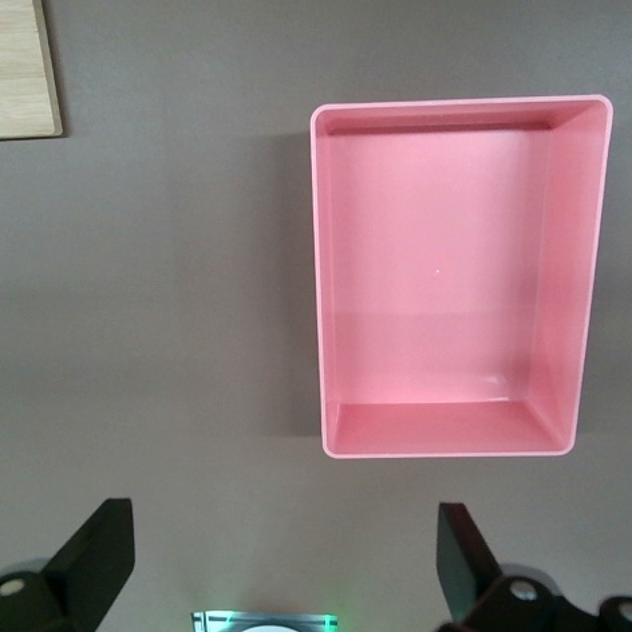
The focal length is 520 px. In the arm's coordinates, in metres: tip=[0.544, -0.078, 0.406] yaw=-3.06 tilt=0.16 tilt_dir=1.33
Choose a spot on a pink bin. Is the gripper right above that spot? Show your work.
Pink bin: at (459, 206)
Spot straight below the gripper: (327, 292)
Offset right in the image ≈ 0.135 m
Offset up in the image ≈ 0.075 m
Image right, in the arm's axes = (cos(yaw), sin(yaw)) = (cos(-3.06), sin(-3.06)) = (-0.997, -0.082)
Image up, in the arm's axes = (-sin(yaw), cos(yaw)) = (0.082, -0.997)
Move = offset right × image right + offset up × image up = 0.135 × (-0.997, -0.082) + 0.075 × (0.082, -0.997) = (-0.128, -0.086) m
New position = tip + move = (0.544, -0.078) + (-0.128, -0.086) = (0.416, -0.164) m
Distance to move = √((-0.128)² + (-0.086)²) = 0.154 m
Lined up (within 0.02 m)? 0.154 ≥ 0.02, so no
